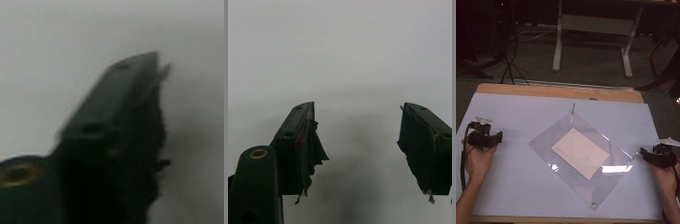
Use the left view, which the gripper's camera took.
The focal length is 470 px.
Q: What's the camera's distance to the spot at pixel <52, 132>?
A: 121 mm from the camera.
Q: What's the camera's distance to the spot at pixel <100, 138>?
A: 69 mm from the camera.
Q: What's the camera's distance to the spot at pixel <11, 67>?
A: 132 mm from the camera.
